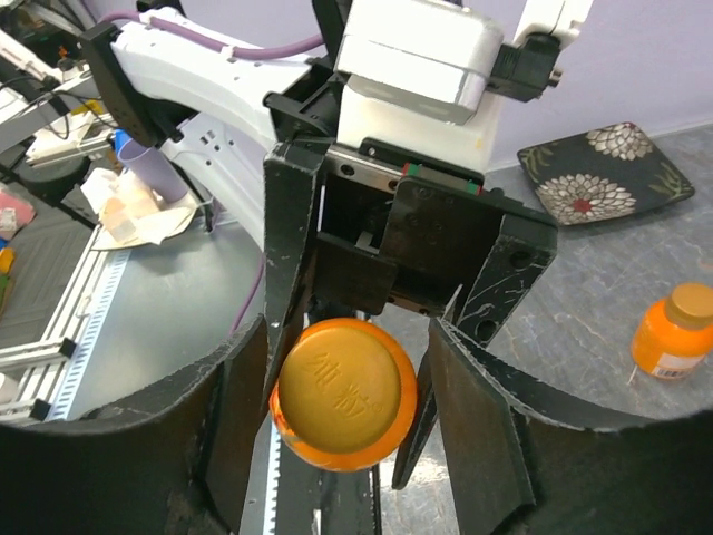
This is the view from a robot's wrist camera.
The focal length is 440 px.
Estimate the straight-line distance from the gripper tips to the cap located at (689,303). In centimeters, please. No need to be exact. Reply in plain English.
From the end effector fingertips to the cap located at (689,303) it is 41cm.
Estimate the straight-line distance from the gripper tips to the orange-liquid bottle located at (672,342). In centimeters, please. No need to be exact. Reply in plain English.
From the end effector fingertips to the orange-liquid bottle located at (672,342) it is 42cm.
